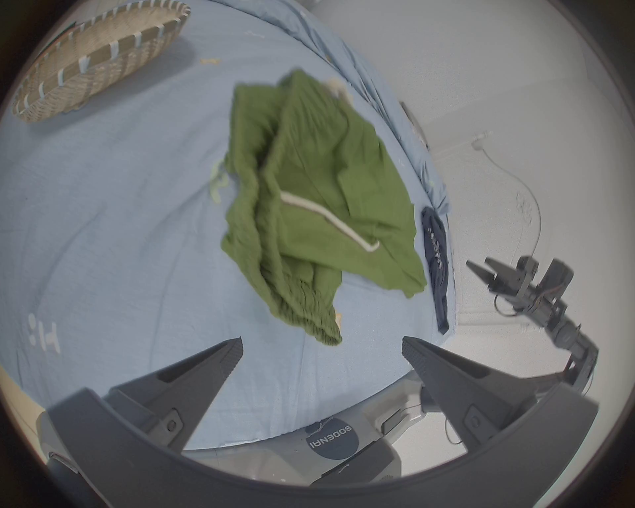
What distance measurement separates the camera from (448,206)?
72.0 centimetres

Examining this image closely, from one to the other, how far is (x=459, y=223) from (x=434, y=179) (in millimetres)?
537

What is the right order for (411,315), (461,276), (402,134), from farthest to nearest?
(461,276) → (402,134) → (411,315)

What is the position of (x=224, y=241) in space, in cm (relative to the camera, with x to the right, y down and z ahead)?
(-8.9, -1.2, 15.1)

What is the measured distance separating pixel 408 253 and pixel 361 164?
25.6 centimetres

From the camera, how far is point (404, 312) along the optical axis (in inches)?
14.41

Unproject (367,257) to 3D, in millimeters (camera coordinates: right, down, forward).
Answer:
(61, 3, 207)

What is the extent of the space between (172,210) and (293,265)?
12.1cm

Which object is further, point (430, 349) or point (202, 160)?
point (202, 160)

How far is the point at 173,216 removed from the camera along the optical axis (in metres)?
0.123

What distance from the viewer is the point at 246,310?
15.4 cm

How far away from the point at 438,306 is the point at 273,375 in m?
0.628

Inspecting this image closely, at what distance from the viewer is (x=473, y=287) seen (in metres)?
0.810

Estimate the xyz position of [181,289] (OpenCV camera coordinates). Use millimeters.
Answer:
(-116, 30, 120)

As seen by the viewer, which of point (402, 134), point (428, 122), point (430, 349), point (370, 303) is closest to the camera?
point (430, 349)

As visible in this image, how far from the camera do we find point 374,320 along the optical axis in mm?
283

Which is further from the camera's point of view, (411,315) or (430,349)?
(411,315)

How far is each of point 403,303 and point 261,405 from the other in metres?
0.346

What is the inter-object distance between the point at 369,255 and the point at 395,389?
1.098 feet

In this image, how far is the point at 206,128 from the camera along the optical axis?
14.5 cm

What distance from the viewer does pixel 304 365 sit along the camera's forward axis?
183mm

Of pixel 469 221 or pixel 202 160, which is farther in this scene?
pixel 469 221

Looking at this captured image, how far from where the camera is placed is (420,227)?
54.1 cm
